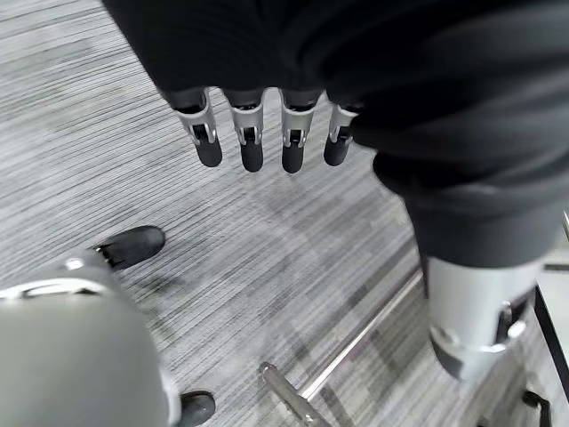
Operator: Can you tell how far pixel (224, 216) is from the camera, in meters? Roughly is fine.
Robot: approximately 0.64 meters
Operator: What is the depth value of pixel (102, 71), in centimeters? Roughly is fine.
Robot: approximately 56 centimeters
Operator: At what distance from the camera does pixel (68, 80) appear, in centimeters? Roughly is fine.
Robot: approximately 54 centimeters
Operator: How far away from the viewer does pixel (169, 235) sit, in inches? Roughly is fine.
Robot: approximately 23 inches
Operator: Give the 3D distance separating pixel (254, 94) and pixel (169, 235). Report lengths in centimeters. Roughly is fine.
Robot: approximately 54 centimeters
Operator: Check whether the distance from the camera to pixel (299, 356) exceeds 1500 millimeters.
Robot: no
